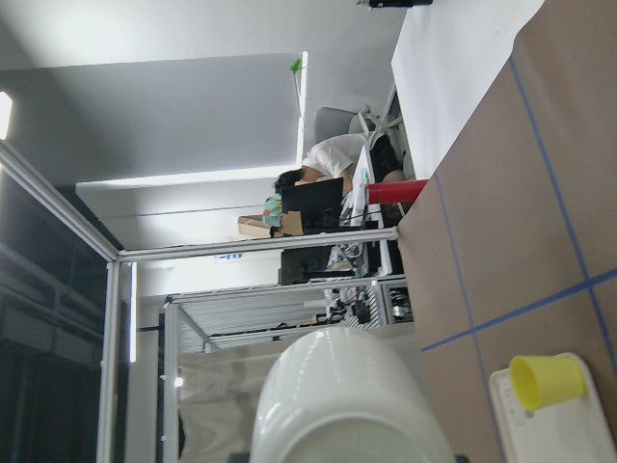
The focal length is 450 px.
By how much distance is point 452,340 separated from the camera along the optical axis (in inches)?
44.04

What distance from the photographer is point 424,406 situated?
17.5 centimetres

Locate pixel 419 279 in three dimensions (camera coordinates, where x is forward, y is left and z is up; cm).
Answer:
(132.1, -32.6, -14.6)

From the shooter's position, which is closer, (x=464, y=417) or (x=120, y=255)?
(x=464, y=417)

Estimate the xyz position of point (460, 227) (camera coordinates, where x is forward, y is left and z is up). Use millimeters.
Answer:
(1021, -345, 7)

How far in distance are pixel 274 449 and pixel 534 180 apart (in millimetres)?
699

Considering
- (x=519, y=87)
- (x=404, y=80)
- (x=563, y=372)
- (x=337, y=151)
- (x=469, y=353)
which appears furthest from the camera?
(x=337, y=151)

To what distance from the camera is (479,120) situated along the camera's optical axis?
0.887m

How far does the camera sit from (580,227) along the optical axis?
2.053 ft

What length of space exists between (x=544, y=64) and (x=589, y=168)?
0.184 metres

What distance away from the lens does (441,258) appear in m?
1.147

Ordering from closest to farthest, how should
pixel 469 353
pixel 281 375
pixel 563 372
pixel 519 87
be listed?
pixel 281 375
pixel 563 372
pixel 519 87
pixel 469 353

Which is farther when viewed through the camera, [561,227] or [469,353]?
[469,353]

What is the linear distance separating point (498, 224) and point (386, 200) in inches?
21.38

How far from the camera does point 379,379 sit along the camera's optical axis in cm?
17.0

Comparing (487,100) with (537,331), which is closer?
(537,331)

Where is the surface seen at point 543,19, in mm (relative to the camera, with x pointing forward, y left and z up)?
(665, -350, 315)

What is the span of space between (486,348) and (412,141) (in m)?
0.856

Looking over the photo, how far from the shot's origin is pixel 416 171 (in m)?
1.563

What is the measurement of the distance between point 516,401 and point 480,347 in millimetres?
148

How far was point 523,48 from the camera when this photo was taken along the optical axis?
719 mm

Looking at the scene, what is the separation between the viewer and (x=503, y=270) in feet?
2.768

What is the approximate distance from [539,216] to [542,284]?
4.35 inches
